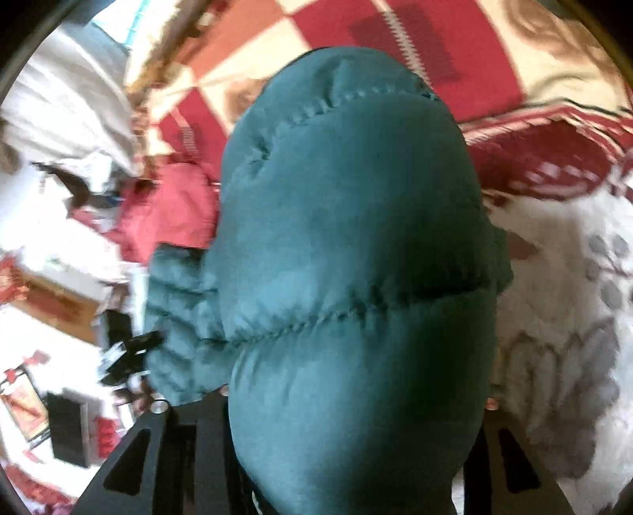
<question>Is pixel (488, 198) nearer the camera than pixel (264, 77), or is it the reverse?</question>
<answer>Pixel (488, 198).</answer>
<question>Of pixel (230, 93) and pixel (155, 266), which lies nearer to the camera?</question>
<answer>Pixel (155, 266).</answer>
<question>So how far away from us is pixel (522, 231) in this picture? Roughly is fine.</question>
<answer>167 mm.</answer>
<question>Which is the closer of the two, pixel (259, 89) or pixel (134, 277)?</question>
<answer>Pixel (259, 89).</answer>
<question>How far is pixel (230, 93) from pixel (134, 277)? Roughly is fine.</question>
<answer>761 mm.</answer>
